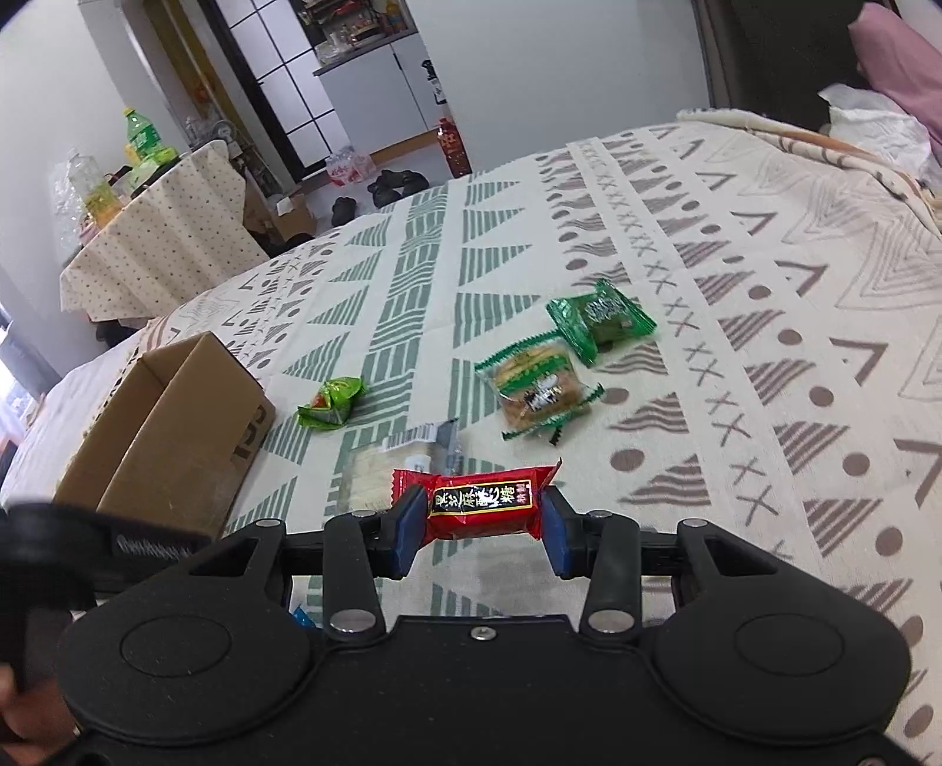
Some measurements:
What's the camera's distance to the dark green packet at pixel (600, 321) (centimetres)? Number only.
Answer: 26.2
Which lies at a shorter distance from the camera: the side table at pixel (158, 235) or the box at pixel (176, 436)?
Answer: box
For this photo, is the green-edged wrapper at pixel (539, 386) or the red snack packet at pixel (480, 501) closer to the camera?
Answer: red snack packet
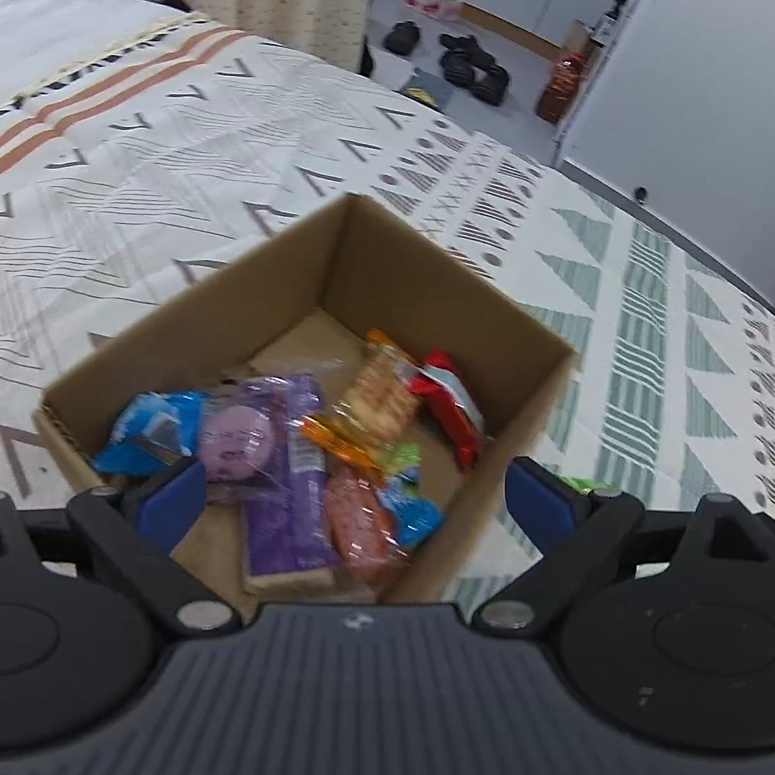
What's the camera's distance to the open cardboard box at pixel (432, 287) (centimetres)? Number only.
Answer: 27.8
